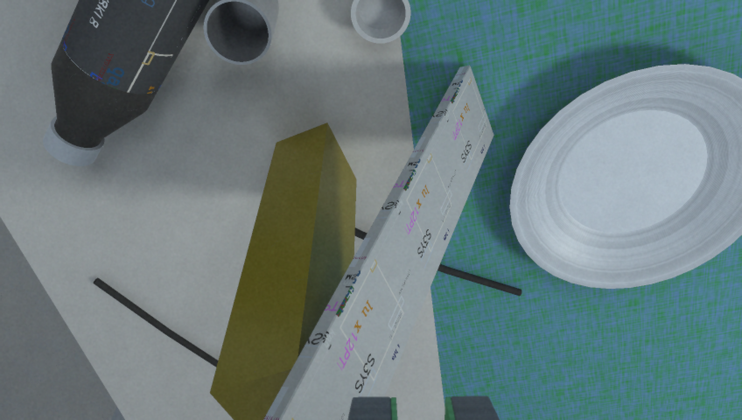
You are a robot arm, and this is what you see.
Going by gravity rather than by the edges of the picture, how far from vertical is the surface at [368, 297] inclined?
24°.
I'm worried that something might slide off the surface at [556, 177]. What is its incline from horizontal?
24°.
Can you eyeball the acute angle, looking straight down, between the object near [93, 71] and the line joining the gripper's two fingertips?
53°.
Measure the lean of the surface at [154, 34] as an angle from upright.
59°.
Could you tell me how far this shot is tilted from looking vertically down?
35°.
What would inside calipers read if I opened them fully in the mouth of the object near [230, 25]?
0.03m.
